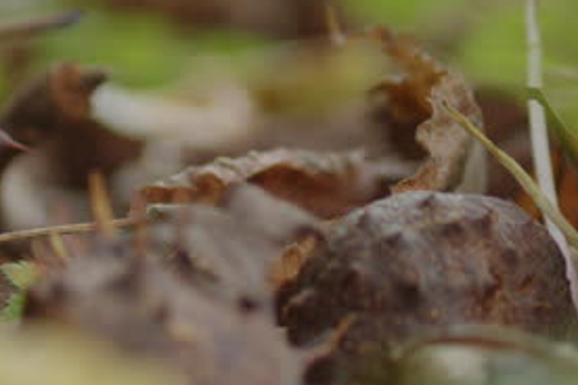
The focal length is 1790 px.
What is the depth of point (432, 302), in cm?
27.3
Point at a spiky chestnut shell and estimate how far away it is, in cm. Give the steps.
Pixel: (419, 283)
Endpoints: (281, 323), (553, 243)
Apparent size = sqrt((553 - 281)^2 + (323 - 243)^2) = 284 px
Actual size: about 4.4 cm
Depth = focal length * actual size / apparent size = 1790 * 4.4 / 284 = 27.7 cm
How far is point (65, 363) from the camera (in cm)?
20.9
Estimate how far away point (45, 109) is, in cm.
44.1
